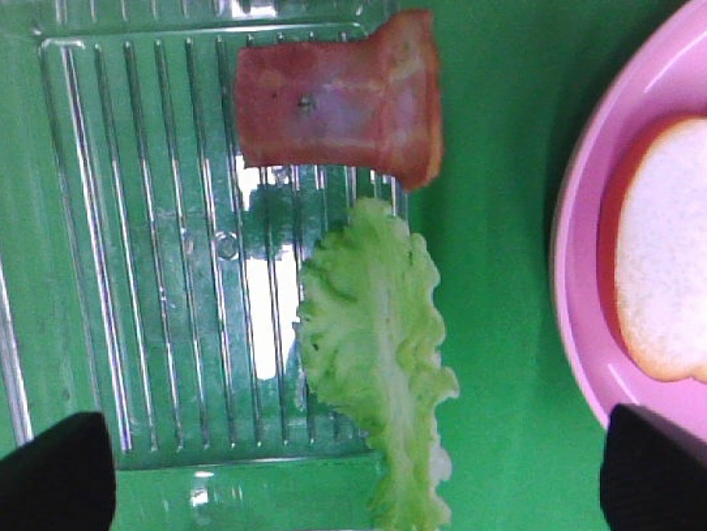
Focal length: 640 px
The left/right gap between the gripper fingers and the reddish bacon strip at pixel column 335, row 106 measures 6 millimeters to the left.
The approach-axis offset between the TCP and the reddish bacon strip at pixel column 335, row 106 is 143 millimeters.
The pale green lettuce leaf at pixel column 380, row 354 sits 125 millimeters from the gripper's fingertips.
